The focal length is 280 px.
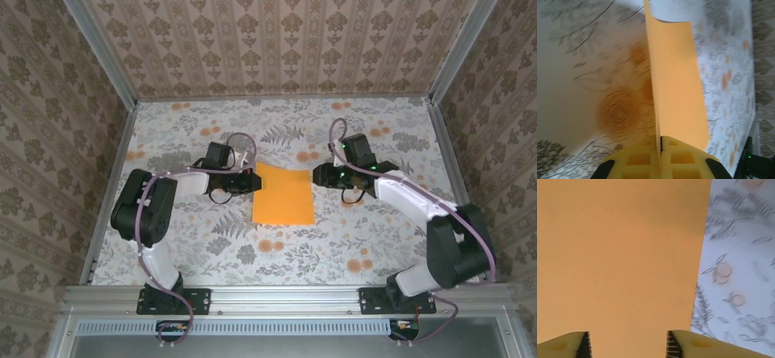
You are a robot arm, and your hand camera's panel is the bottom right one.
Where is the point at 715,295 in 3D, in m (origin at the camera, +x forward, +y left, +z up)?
(0.188, -0.038, -0.017)

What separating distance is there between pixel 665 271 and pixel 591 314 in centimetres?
7.0

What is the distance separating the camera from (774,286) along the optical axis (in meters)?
0.173

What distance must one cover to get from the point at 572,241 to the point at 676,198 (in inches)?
3.48

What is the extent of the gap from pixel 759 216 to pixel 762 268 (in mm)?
32

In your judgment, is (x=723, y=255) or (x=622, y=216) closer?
(x=723, y=255)

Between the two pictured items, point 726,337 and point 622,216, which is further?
point 622,216

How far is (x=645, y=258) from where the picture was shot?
0.674 feet

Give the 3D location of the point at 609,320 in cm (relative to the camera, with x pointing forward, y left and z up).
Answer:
(21.7, 3.6, -3.9)

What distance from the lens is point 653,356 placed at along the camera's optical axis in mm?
207

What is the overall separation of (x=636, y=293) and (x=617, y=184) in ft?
0.278

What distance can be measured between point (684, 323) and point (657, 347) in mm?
27

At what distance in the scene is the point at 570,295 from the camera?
222 mm

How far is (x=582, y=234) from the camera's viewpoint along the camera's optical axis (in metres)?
0.214

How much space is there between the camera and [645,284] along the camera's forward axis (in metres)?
0.206

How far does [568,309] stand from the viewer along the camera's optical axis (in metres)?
0.223

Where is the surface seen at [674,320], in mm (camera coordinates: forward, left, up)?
(200, -12, -36)

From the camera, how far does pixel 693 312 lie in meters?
0.195

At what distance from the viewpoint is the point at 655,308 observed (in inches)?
8.06

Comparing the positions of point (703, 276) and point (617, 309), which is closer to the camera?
point (703, 276)
